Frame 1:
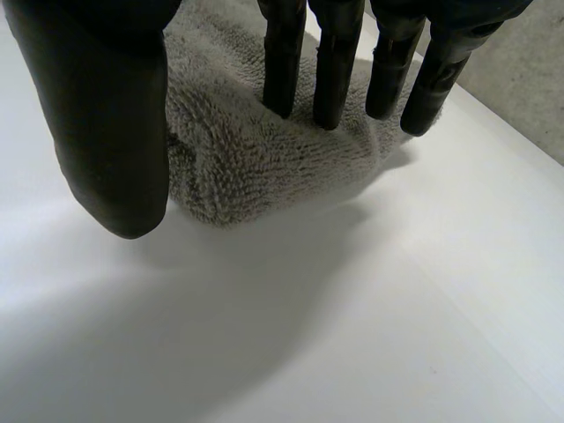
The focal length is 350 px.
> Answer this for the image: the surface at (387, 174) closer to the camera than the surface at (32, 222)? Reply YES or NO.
NO.
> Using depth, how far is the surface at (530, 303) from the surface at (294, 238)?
Around 22.8 cm.
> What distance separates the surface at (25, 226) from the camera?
Around 21.4 cm.
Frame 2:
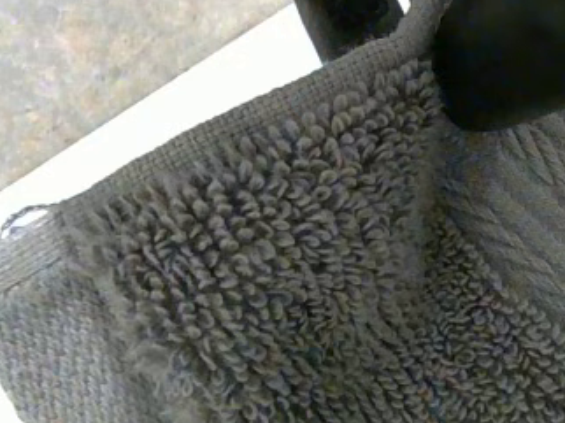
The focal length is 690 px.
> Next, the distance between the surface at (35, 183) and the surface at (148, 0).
Around 16.3 cm.
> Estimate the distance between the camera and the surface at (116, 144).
Around 51.3 cm.
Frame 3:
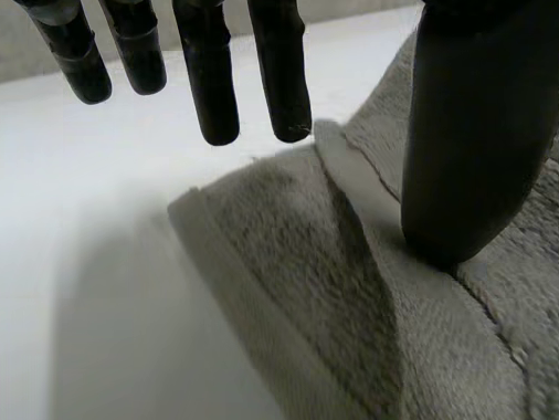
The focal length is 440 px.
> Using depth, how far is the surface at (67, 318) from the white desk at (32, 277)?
Around 4.7 cm.
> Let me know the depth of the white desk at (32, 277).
Around 27.3 cm.
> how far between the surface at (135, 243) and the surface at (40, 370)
Around 9.3 cm.
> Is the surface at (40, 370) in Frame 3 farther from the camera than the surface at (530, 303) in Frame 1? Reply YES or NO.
NO.
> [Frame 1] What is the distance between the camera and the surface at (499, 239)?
Around 35.4 cm.
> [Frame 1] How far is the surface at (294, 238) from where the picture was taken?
Around 26.9 cm.
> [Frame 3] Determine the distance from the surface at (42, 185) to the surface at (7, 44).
Around 32.4 cm.
